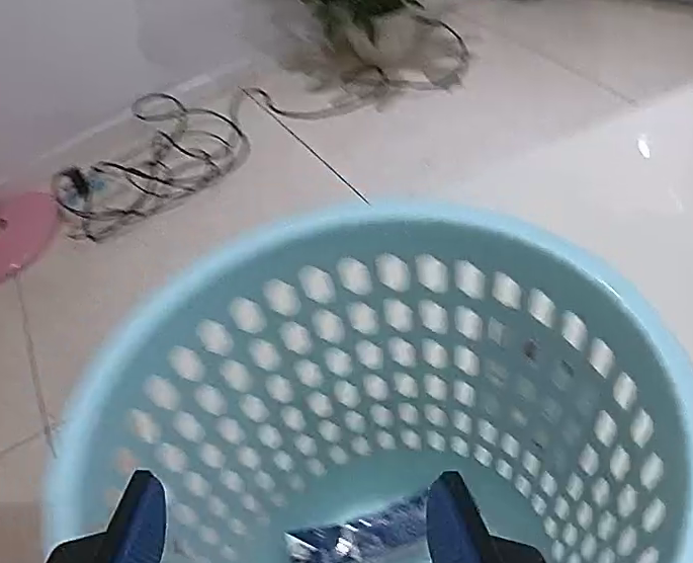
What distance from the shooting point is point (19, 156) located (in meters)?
1.637

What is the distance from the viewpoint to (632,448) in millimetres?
254

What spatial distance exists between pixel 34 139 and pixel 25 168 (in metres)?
0.097

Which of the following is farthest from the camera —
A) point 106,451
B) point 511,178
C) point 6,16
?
point 6,16

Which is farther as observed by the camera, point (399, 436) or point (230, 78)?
point (230, 78)

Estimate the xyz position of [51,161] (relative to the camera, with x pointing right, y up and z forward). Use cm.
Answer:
(-87.0, 37.4, 169.2)

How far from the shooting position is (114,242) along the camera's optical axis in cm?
142.3

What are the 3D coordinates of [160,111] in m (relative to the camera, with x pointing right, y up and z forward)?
(-0.548, 0.517, 1.768)

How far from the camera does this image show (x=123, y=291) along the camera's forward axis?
1.302m

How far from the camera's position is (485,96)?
161.1cm

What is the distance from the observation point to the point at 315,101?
1.713 m

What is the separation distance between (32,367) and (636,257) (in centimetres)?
115.1

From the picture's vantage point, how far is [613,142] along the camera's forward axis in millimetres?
749

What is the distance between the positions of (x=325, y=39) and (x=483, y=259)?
1792 mm

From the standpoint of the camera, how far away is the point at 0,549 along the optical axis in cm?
91.7

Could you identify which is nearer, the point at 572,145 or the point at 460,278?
the point at 460,278

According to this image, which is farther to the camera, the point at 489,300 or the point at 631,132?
the point at 631,132

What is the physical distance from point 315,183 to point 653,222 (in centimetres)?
92.2

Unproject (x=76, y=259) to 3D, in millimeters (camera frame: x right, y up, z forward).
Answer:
(-647, 61, 1405)

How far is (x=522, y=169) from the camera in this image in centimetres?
73.3

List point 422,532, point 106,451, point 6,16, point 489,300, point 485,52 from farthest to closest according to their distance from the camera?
point 485,52 > point 6,16 > point 422,532 > point 489,300 > point 106,451

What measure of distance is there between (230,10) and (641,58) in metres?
1.247

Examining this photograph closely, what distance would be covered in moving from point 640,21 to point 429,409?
2.008 metres
